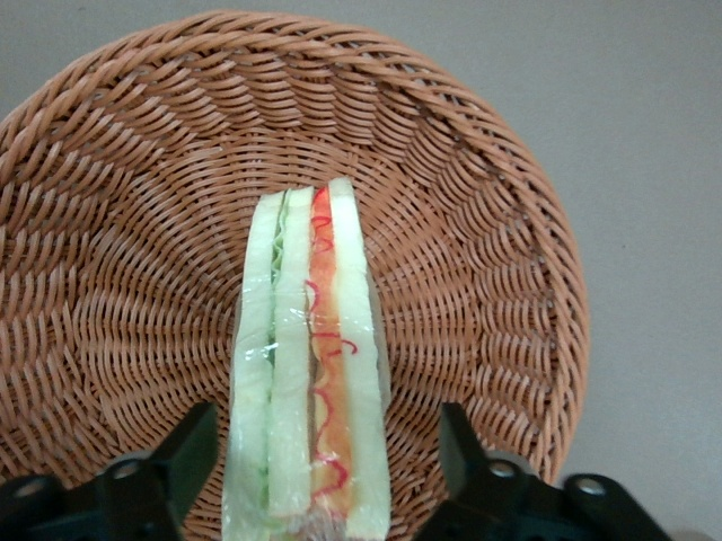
Q1. Please say whether the basket seen at 474,225 appears left or right of the sandwich seen at 310,373 in the photo.
A1. right

Q2. Ignoring horizontal offset, is the sandwich seen at 310,373 down or up from the basket seen at 474,225 in the frame?
A2. down

Q3. depth relative to the camera, the basket seen at 474,225 vs the sandwich seen at 310,373: farther or closer?
A3. farther

